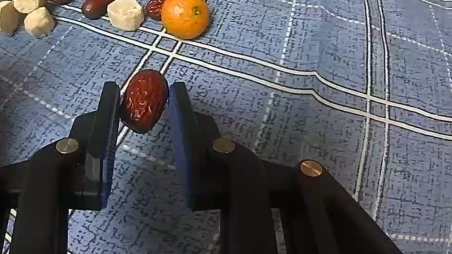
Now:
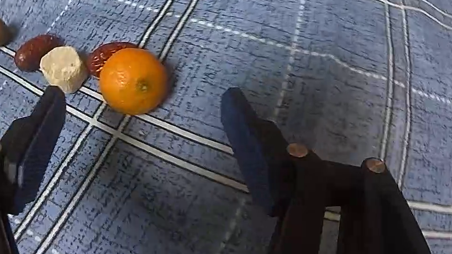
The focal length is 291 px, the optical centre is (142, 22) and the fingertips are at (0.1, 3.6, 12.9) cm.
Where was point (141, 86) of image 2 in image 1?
[195, 11]
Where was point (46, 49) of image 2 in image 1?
out of view
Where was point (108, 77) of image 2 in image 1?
[169, 7]
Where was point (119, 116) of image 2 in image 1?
[173, 42]
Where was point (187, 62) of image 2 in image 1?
[219, 9]
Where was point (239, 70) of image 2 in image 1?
[257, 15]
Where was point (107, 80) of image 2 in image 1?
[168, 10]
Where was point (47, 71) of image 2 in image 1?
[115, 12]
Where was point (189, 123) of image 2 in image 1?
[225, 45]
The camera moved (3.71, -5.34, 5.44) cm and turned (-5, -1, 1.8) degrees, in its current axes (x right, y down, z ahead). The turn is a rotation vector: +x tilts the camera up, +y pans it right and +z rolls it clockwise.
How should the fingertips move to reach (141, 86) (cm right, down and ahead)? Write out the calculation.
Same point in image 1: (195, 11)
Lens distortion: small
Corrected for the turn = (195, 11) rotated by (5, 1, -1.8) degrees = (200, -16)
Shift in y = -16 - 86 = -102 px
Pixels from centre = -16 - 22 = -38 px
Depth = (focal length × move down - pixels from centre × move ahead) / shift = (291 × (-5.34) - (-38) × 5.44) / (-102) = (-1553.94 - (-206.72)) / (-102) = -1347.22 / (-102) = 13.2 cm
Right of the camera = (x - centre x) × depth / focal length = (141 - 142) × 13.2 / 291 = 0.0 cm
Down from the camera = (y - centre y) × depth / focal length = (86 - 22) × 13.2 / 291 = 2.9 cm
Offset = (right, down, depth) - fingertips = (0.0, 2.9, 13.2) - (0.1, 3.6, 12.9) = (-0.1, -0.7, 0.3) cm
Between the fingers? yes
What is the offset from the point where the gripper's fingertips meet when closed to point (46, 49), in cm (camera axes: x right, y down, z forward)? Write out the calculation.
Same point in image 1: out of view, so can't triangulate
Depth by eye ≈ 17.5 cm
Right of the camera ≈ -6.0 cm
Down from the camera ≈ 1.7 cm
Offset = (right, down, depth) - fingertips = (-6.0, 1.7, 17.5) - (0.1, 3.6, 12.9) = (-6.1, -1.9, 4.6) cm
Between the fingers? no
